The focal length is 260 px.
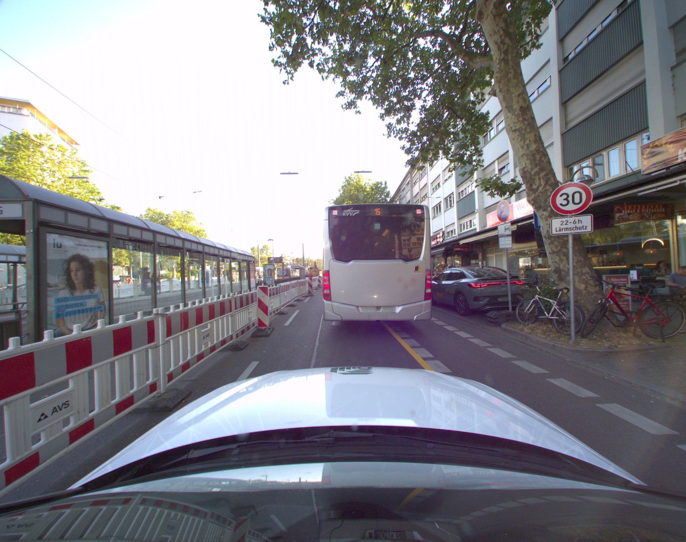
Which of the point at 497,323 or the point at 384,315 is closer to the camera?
the point at 384,315

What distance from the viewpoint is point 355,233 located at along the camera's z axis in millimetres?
5772

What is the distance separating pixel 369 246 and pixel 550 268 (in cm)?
395

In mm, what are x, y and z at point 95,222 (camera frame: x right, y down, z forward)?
(-4949, -900, 5039)

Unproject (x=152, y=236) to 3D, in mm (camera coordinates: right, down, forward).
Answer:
(-5073, -841, 6661)

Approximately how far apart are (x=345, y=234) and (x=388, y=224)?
3.25ft

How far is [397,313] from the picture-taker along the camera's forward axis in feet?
18.9

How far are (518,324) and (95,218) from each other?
950 cm

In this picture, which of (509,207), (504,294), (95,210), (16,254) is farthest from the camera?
(16,254)

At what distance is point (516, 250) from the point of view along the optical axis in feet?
50.2

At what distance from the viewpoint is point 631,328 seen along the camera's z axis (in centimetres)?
479

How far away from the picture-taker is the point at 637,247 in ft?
47.5

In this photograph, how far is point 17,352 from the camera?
146 inches

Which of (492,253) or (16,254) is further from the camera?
(492,253)

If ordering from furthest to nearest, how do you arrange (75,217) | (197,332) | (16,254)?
(16,254) → (75,217) → (197,332)

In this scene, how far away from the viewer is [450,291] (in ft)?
30.0

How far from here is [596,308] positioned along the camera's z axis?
513 centimetres

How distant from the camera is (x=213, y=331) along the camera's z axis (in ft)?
14.5

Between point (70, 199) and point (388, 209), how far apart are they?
6300mm

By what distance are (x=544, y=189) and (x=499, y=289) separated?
127 inches

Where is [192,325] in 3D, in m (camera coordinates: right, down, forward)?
(-2.27, 0.81, 3.74)

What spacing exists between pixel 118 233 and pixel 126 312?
420 centimetres
